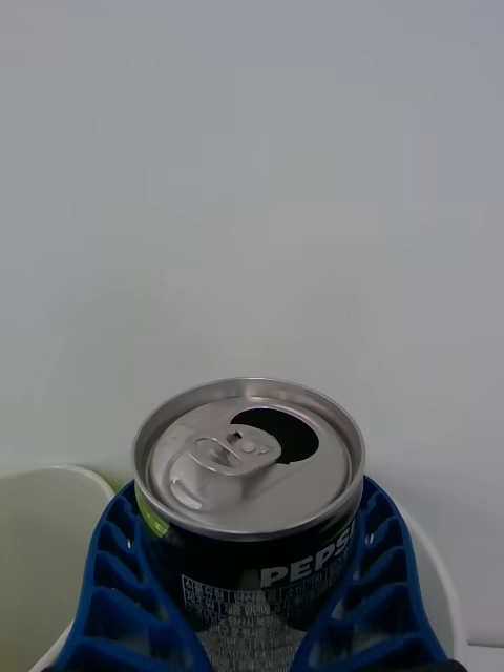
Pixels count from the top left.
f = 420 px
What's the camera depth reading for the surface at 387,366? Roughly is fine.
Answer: Depth: 272 mm.
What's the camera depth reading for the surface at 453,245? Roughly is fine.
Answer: Depth: 236 mm.
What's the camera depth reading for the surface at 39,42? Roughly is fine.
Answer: Depth: 236 mm.
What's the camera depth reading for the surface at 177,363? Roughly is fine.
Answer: Depth: 299 mm.
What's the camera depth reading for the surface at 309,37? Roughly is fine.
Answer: Depth: 215 mm.
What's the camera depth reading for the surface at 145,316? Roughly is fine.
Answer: Depth: 288 mm.
